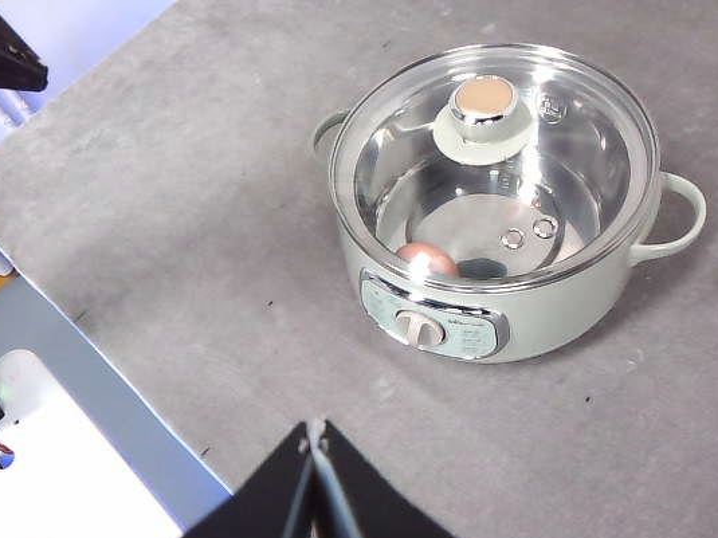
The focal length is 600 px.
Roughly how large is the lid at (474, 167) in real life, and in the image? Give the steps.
Real span: about 23.8 cm
Edges: (331, 173), (657, 161)
Span in the image = sqrt((657 - 331)^2 + (173 - 161)^2) = 326 px
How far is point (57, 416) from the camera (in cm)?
59.1
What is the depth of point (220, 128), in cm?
73.9
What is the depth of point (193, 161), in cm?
72.2
